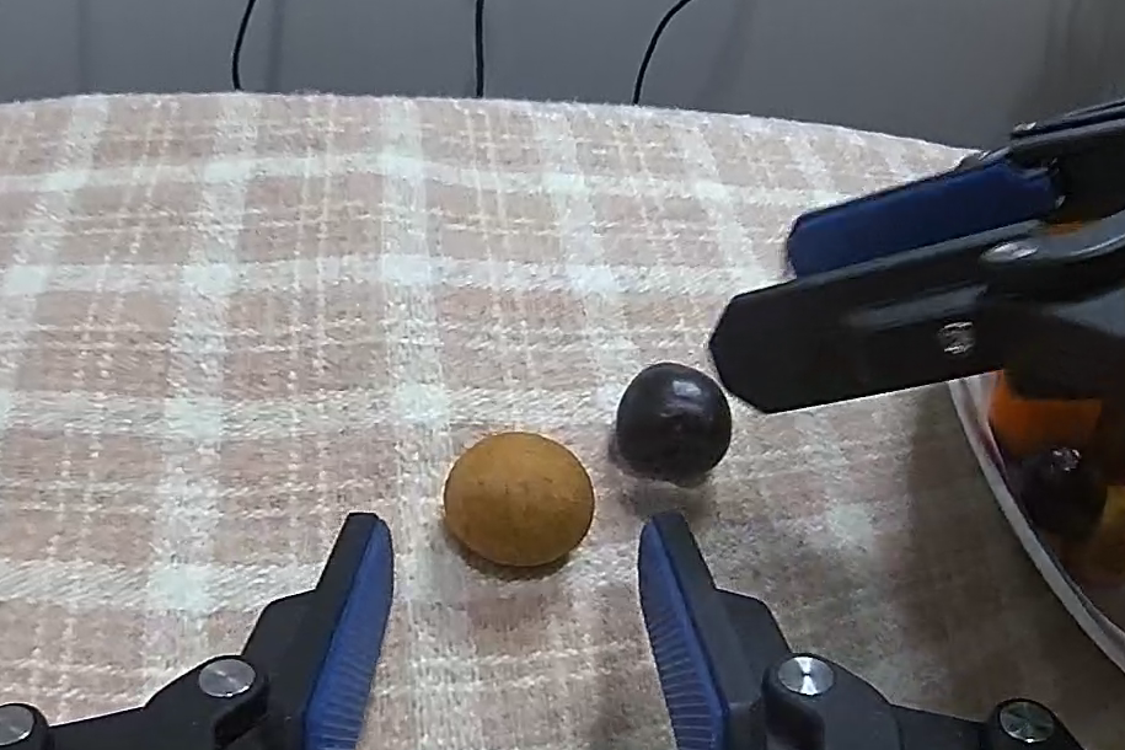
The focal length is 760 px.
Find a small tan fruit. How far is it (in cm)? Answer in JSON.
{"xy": [519, 499], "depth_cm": 13.0}
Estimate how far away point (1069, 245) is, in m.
0.074
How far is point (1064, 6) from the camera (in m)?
0.440
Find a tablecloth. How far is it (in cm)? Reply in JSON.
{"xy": [38, 382], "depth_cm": 14.2}
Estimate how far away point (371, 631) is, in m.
0.101
